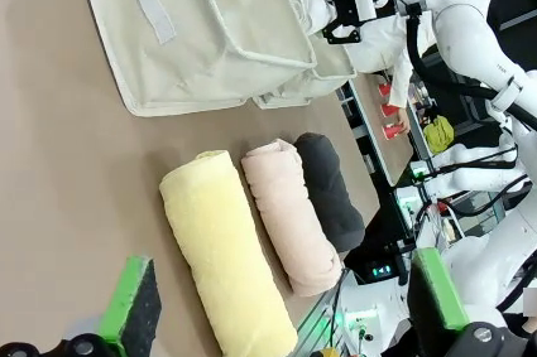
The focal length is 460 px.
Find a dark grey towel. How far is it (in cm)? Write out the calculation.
Position in the image: (341, 218)
Edge pixels: (307, 134), (352, 249)
Span in the image = √((352 - 307)² + (249 - 134)²) = 123 px
Real span ≈ 21.1 cm
Depth = focal length × real span / span in the image = 460 × 21.1 / 123 = 78.9 cm
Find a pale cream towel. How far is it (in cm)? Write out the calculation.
Position in the image: (273, 167)
Edge pixels: (265, 147), (321, 291)
Span in the image = √((321 - 265)² + (291 - 147)²) = 155 px
Real span ≈ 21.2 cm
Depth = focal length × real span / span in the image = 460 × 21.2 / 155 = 62.9 cm
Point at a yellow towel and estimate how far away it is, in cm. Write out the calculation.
Position in the image: (209, 215)
Edge pixels: (192, 274), (261, 249)
Span in the image = √((261 - 192)² + (274 - 249)²) = 73 px
Real span ≈ 7.3 cm
Depth = focal length × real span / span in the image = 460 × 7.3 / 73 = 46.0 cm
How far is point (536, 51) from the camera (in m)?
4.222
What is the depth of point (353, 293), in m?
1.123
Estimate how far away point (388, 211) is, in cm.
211.2
